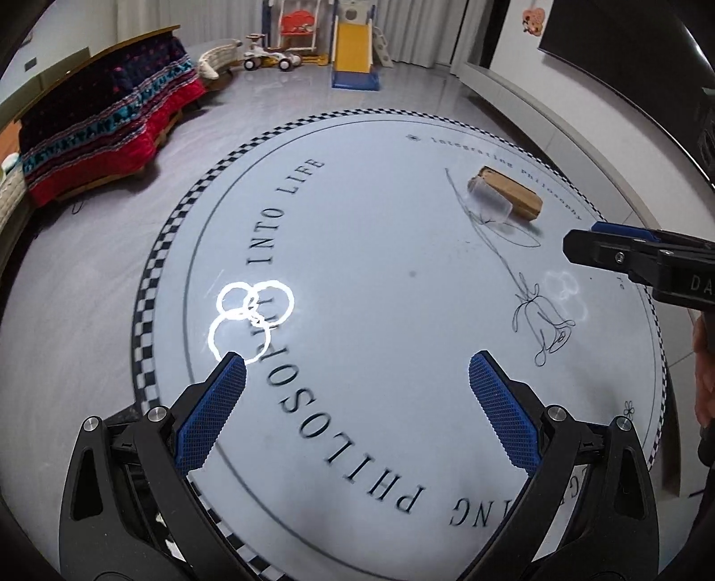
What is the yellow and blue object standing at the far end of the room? It is a children's play slide.
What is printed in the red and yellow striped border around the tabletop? The border around the tabletop is actually a black and white checkered pattern, not red and yellow stripes.
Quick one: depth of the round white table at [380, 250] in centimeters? 26.9cm
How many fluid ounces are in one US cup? There are 8 fluid ounces in one US cup.
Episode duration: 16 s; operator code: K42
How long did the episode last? The episode lasted 16 seconds.
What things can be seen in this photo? The photo shows a round white table with lettering, a brown item beside a clear one, gripper jaws, a patterned cloth, a slide, a toy vehicle, curtains and a dark screen.
